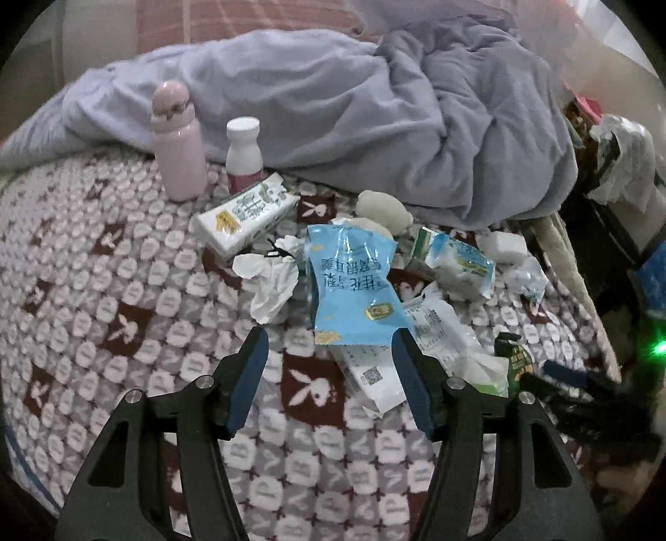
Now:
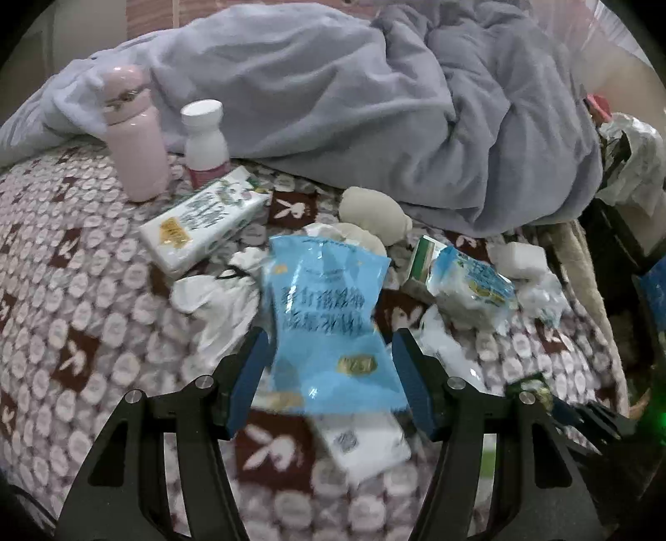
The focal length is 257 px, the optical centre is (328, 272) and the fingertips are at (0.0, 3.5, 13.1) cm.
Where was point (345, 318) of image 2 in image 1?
[368, 278]
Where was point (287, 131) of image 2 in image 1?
[311, 146]
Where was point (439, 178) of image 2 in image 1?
[434, 182]
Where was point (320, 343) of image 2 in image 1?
[350, 296]
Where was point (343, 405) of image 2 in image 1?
[370, 340]
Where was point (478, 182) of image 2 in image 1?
[465, 184]
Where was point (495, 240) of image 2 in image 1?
[484, 232]
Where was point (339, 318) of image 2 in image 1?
[363, 279]
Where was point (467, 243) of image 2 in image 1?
[459, 235]
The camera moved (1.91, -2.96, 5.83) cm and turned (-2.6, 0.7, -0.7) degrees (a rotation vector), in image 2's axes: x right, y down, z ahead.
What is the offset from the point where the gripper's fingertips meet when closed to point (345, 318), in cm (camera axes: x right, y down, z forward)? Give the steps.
Same point in image 1: (368, 278)
Lens distortion: small
With the camera's turn undone = (368, 278) rotated by (2.6, -0.7, 0.7) degrees = (365, 267)
Parallax in y = 267 - 318 = -51 px
Pixels from centre = 267 - 272 = -5 px
Depth = (focal length * move down - pixels from centre * move ahead) / parallax = (257 * (-2.96) - (-5) * 5.83) / (-51) = (-760.72 - (-29.15)) / (-51) = -731.57 / (-51) = 14.3 cm
Right of the camera = (x - centre x) * depth / focal length = (345 - 328) * 14.3 / 257 = 0.9 cm
Down from the camera = (y - centre y) * depth / focal length = (318 - 272) * 14.3 / 257 = 2.6 cm
From the fingertips = (right, down, depth) - fingertips = (0.9, 2.6, 14.3) - (0.0, 3.5, 13.1) = (0.9, -0.9, 1.2) cm
Between the fingers? no
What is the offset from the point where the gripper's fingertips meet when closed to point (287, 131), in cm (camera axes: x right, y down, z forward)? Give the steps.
Same point in image 1: (311, 146)
Lens distortion: too large to triangulate
Depth: about 23.3 cm
Right of the camera: about -4.2 cm
Down from the camera: about -14.4 cm
From the fingertips = (right, down, depth) - fingertips = (-4.2, -14.4, 23.3) - (0.0, 3.5, 13.1) = (-4.2, -17.9, 10.2) cm
Between the fingers? no
